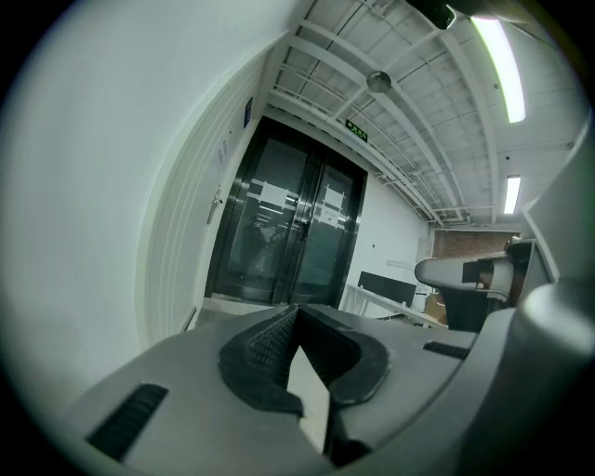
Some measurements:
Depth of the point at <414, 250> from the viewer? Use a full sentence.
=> Measured from the camera, the point at <414, 250> is 290.4 cm away.
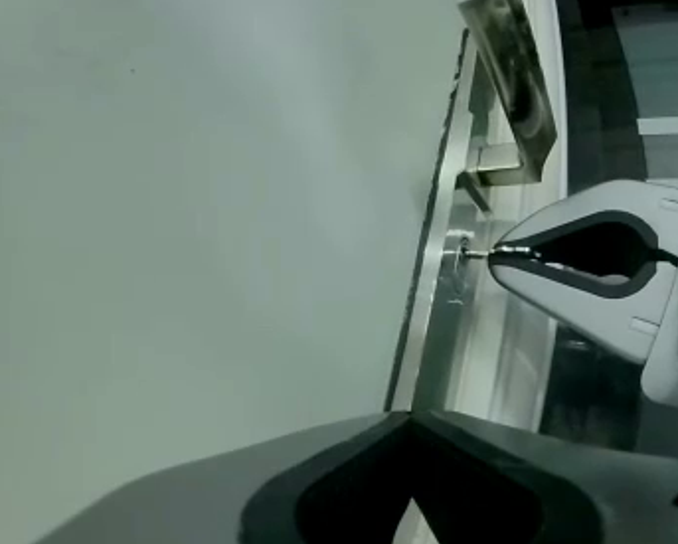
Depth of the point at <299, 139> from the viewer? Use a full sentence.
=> Measured from the camera, the point at <299, 139> is 11.1 cm away.
